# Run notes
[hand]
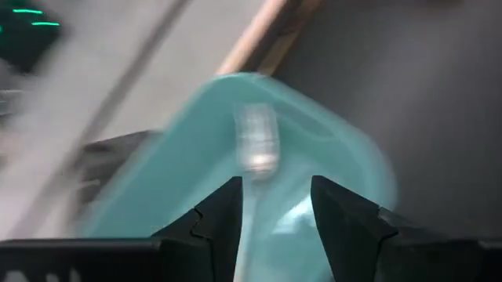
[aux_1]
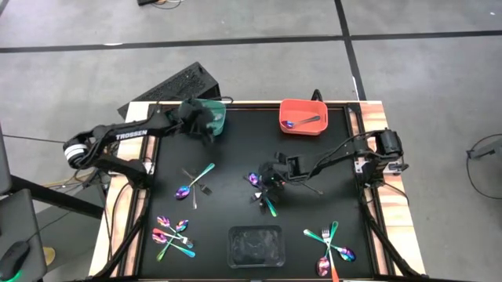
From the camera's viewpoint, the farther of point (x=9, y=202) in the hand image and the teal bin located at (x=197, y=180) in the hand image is point (x=9, y=202) in the hand image.
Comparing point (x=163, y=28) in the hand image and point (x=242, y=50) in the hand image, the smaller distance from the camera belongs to point (x=242, y=50) in the hand image.
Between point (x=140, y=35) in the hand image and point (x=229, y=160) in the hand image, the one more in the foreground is point (x=229, y=160) in the hand image.
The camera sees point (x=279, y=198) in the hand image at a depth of 215 millimetres.
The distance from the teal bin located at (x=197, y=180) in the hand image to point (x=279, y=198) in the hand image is 76 millimetres.
